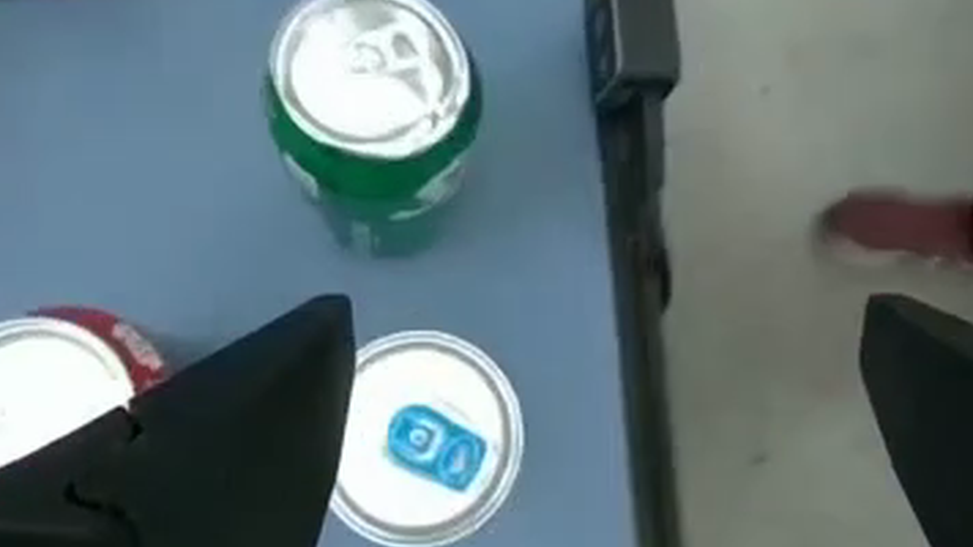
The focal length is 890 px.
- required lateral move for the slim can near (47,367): Left
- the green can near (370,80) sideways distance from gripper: Left 5.4cm
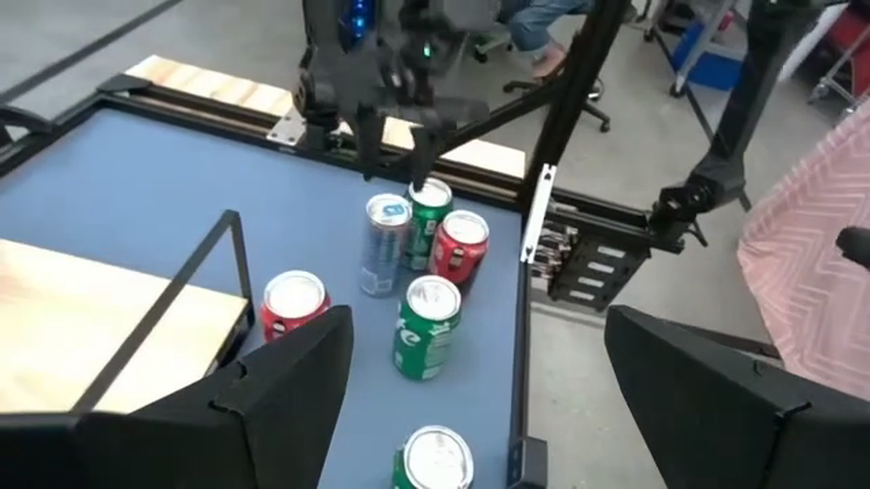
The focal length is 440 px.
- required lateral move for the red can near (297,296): Left
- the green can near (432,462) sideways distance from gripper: Left 1.5cm
